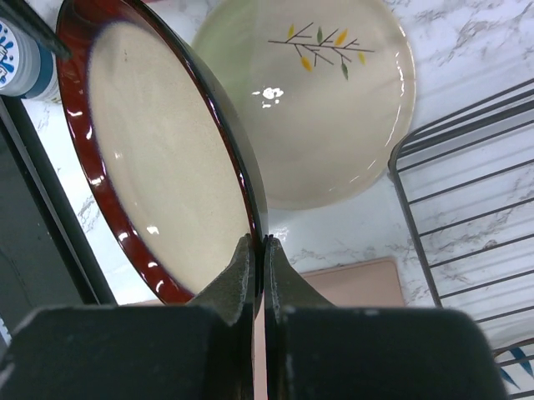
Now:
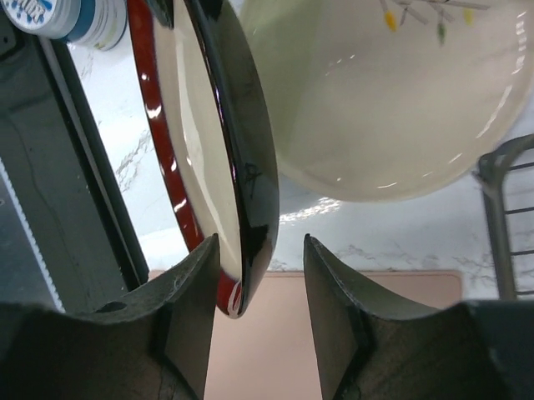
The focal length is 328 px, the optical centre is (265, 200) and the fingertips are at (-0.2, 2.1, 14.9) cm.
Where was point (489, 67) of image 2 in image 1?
[383, 94]
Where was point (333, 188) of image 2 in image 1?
[281, 201]
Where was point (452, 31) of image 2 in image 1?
[352, 69]
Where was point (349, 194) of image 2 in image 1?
[296, 204]
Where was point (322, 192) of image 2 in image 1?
[273, 206]
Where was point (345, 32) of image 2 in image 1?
[273, 75]
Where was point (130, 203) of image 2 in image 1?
[95, 242]
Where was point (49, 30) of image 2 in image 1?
[10, 89]
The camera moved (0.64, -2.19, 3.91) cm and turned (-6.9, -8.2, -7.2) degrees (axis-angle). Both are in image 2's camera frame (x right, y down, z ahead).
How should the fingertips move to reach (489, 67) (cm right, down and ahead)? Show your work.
Match in image 1: (383, 94)
Lens distortion: small
With the camera's turn undone = (383, 94) rotated by (6.9, 8.2, 7.2) degrees = (463, 60)
Parallax in x = 463 - 489 = -26 px
Pixels from centre = 463 - 265 = 198 px
Depth = (focal length × move right - pixels from centre × move ahead) / parallax = (328 × 0.64 - 198 × 3.91) / (-26) = (209.92 - 774.18) / (-26) = -564.26 / (-26) = 21.7 cm
Right of the camera ≈ 15.0 cm
Down from the camera ≈ -8.9 cm
From the fingertips = (right, down, depth) - fingertips = (15.0, -8.9, 21.7) - (-0.2, 2.1, 14.9) = (15.2, -11.0, 6.8) cm
Between the fingers? no
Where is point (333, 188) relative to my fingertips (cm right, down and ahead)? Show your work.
Match in image 1: (281, 201)
Lens distortion: small
With the camera's turn undone = (281, 201) rotated by (6.9, 8.2, 7.2) degrees = (331, 166)
Parallax in y = 166 - 188 = -22 px
Pixels from centre = 166 - 200 = -34 px
Depth = (focal length × move down - pixels from centre × move ahead) / parallax = (328 × (-2.19) - (-34) × 3.91) / (-22) = (-718.32 - (-132.94)) / (-22) = -585.38 / (-22) = 26.6 cm
Right of the camera = (x - centre x) × depth / focal length = (333 - 265) × 26.6 / 328 = 5.5 cm
Down from the camera = (y - centre y) × depth / focal length = (188 - 200) × 26.6 / 328 = -1.0 cm
From the fingertips = (right, down, depth) - fingertips = (5.5, -1.0, 26.6) - (-0.2, 2.1, 14.9) = (5.7, -3.1, 11.7) cm
Between the fingers? no
